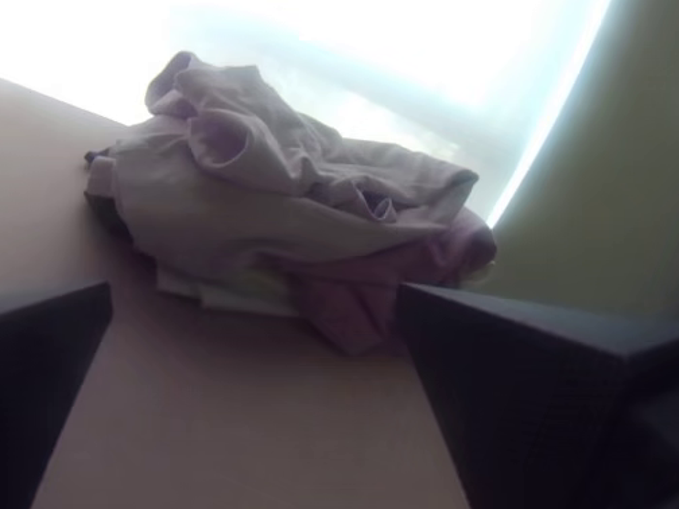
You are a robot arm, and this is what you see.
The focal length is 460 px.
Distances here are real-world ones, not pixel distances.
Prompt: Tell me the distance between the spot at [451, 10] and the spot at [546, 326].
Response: 680 mm

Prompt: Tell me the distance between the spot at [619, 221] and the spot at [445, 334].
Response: 958 mm

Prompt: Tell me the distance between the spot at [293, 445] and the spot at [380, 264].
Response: 151 mm

